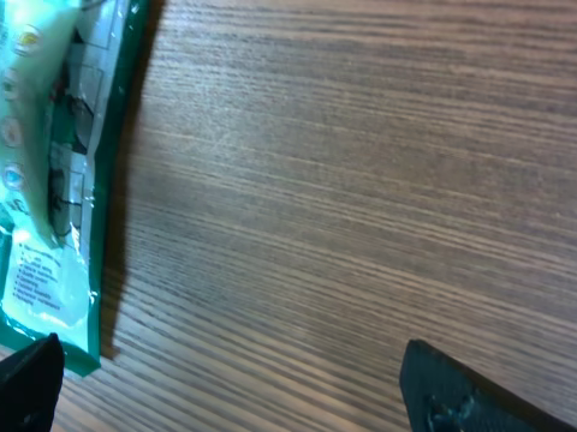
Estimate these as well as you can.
Are you pointing at the pale-green pack located at <10, 185> closely enough that the miss is under 2 inches?
Answer:
No
How far does the camera sit from the pale-green pack located at <10, 185> in inches? Number only.
Answer:
6.8
What lateral correction lines the TCP up with the green packet located at <12, 283> in inches?
Answer:
left 4.8
How far forward must the end effector still travel before its fingertips come level with the green packet located at <12, 283> in inches? Number only.
Answer:
4.3
